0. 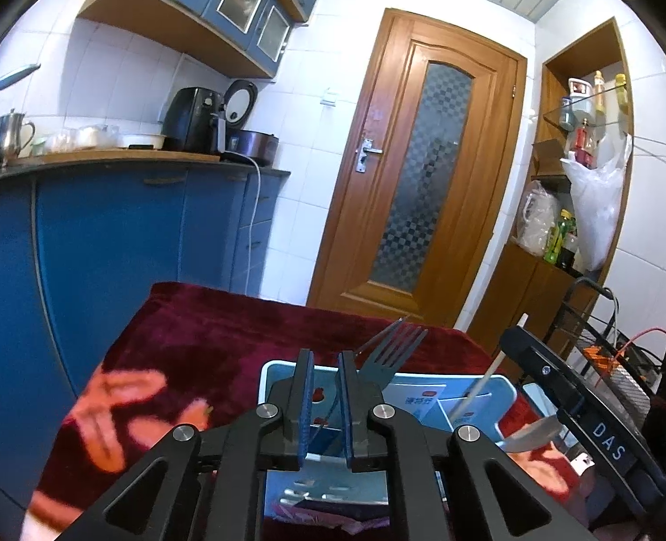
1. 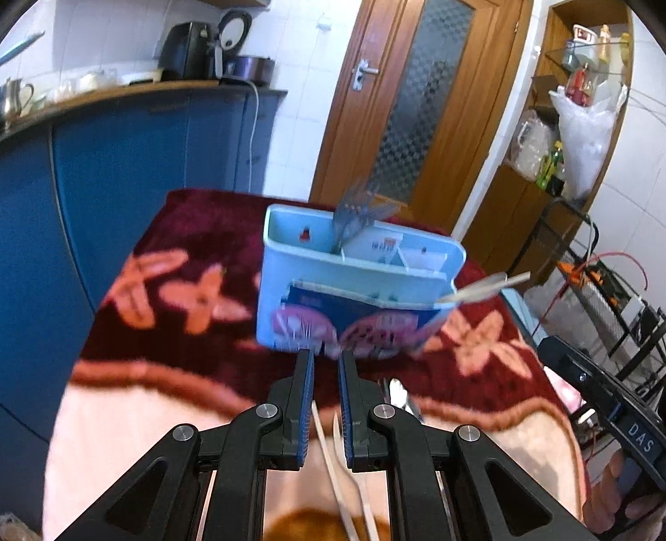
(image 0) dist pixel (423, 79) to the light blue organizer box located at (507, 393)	1474 mm.
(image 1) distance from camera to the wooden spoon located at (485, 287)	230 mm.
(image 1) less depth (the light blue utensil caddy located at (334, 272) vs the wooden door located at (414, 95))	The light blue utensil caddy.
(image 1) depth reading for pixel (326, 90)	1218 mm.
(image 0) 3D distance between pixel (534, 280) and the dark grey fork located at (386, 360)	999 mm.
